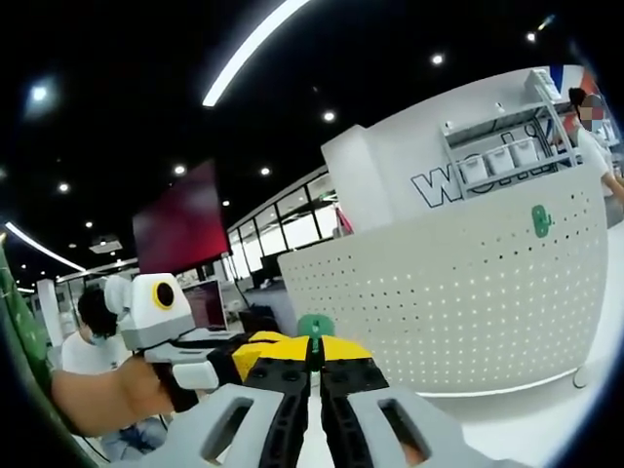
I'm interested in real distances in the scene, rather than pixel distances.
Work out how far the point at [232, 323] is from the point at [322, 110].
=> 4.40 m
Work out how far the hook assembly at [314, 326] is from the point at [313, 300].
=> 0.34 m
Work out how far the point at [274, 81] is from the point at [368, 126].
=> 1.48 m
